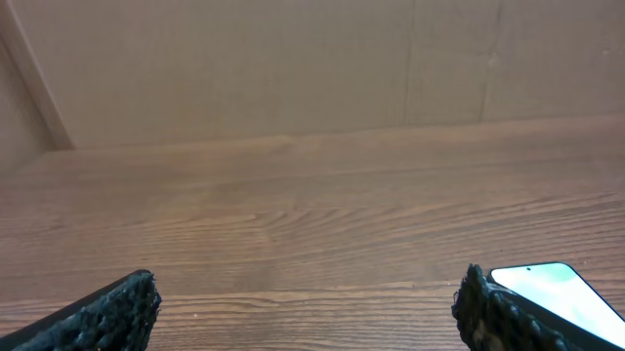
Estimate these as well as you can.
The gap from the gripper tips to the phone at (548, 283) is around 275 mm.
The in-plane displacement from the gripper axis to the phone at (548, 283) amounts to 203 mm to the right and 130 mm down.
